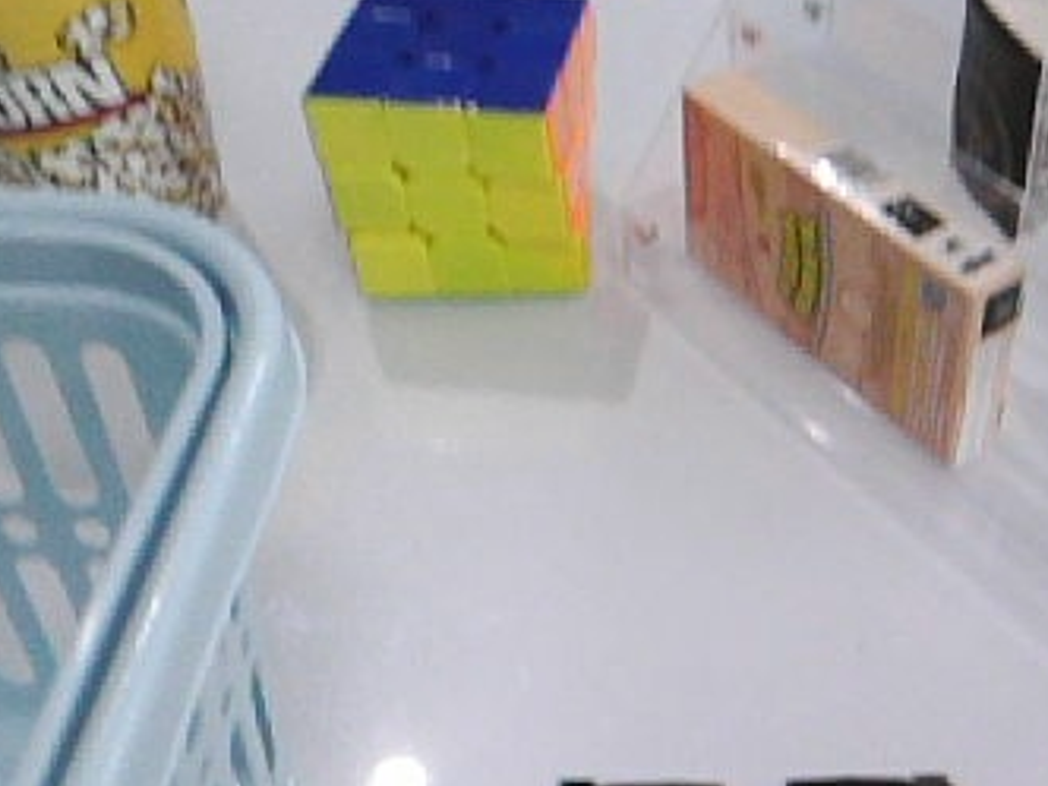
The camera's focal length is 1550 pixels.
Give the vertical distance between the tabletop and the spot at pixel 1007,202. 9.2 cm
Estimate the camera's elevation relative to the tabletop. 39.3 cm
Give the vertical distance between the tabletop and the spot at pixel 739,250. 3.5 cm
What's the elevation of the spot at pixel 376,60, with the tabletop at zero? 9.1 cm
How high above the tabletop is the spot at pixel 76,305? 16.6 cm
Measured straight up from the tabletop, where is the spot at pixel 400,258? 2.4 cm
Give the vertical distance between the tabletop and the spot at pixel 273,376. 18.0 cm
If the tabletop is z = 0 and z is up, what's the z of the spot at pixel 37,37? 11.2 cm
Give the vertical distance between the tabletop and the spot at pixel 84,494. 10.7 cm
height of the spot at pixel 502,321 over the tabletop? 0.0 cm
